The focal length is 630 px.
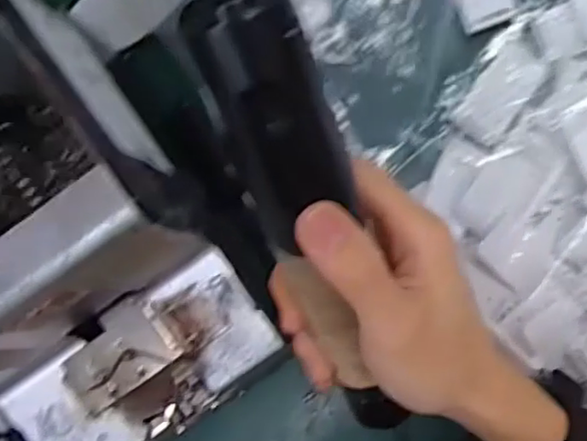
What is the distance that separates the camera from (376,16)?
13.71 inches

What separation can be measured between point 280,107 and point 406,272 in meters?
0.08

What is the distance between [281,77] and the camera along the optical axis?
0.700 ft

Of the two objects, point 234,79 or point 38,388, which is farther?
point 38,388

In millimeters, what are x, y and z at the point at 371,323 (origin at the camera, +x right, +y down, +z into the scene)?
(30, 38, 232)

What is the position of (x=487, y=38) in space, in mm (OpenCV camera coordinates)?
(109, -98, 354)

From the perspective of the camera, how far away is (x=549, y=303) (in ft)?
0.97

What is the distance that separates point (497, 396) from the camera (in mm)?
256

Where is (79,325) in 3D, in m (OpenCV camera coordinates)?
(-0.087, 0.046, 0.286)

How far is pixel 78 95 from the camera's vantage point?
253mm

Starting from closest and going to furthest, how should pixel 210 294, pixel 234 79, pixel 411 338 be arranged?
pixel 234 79, pixel 411 338, pixel 210 294

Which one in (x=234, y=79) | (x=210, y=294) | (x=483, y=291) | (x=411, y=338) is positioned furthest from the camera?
(x=483, y=291)

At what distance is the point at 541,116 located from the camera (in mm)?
333

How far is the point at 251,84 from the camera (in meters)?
0.21

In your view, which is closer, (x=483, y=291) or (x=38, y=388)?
(x=38, y=388)

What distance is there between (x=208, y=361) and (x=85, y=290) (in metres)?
0.06

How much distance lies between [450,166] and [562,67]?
0.262 ft

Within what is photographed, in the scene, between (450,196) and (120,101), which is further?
(450,196)

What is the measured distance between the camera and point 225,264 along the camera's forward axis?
0.29m

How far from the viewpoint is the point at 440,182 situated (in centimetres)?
33.9

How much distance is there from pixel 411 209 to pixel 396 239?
0.01 m

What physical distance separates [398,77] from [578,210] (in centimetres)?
11.9

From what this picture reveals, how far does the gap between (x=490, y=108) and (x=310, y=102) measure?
15.9 centimetres
